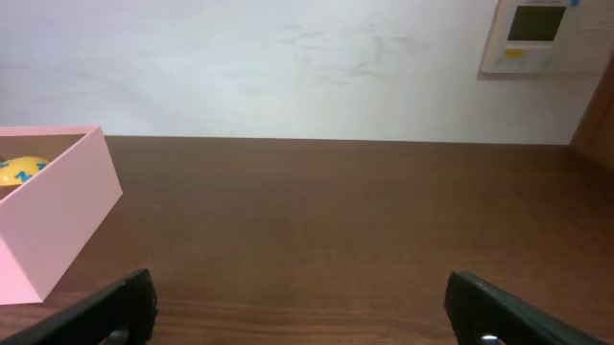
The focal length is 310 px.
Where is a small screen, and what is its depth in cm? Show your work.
Pixel: (532, 34)
Opposite edges: (512, 23), (559, 23)
Apparent size = 559 − 512 = 47 px
Real size ≈ 7.8 cm
Distance from the camera = focal length × real size ÷ apparent size = 310 × 7.8 ÷ 47 = 51.4 cm
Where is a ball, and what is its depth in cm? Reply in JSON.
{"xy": [19, 172], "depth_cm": 35.8}
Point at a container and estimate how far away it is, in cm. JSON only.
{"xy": [58, 211], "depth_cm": 30.7}
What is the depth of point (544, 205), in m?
0.445
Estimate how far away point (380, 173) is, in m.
0.513
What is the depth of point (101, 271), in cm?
31.6
